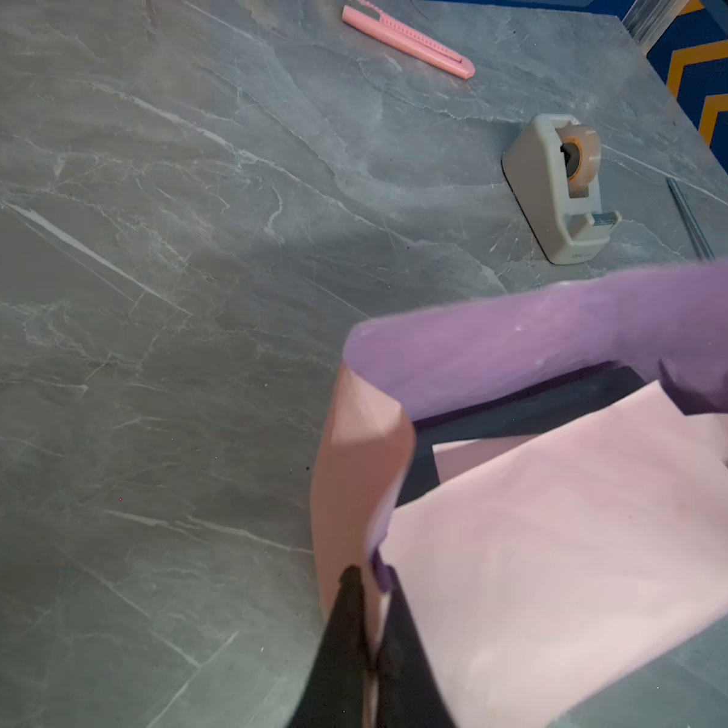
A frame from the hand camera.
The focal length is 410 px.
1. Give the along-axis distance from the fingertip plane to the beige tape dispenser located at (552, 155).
31.1 centimetres from the fingertips.
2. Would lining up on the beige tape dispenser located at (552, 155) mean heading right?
yes
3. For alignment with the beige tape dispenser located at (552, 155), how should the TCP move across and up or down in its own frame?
It's 15.6 centimetres right and 7.5 centimetres up.
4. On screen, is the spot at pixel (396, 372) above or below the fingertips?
The spot at pixel (396, 372) appears above the fingertips in the photo.
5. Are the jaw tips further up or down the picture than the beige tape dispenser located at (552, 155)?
The jaw tips are further down in the picture.
